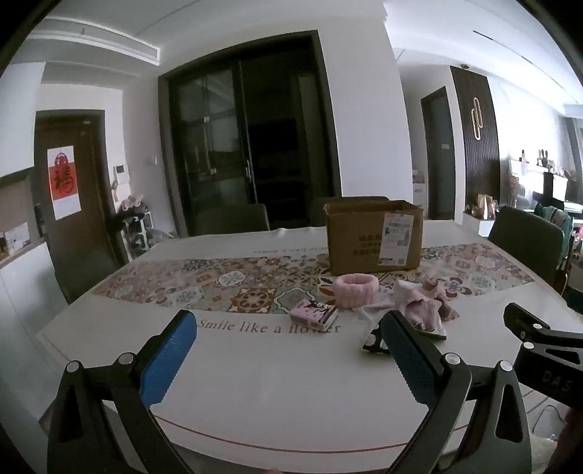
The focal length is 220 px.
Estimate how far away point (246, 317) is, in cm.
42.2
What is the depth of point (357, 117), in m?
1.43
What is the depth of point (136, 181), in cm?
189.6
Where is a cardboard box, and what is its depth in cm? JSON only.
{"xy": [371, 236], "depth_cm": 48.4}
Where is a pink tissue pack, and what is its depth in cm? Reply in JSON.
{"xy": [314, 315], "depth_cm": 36.6}
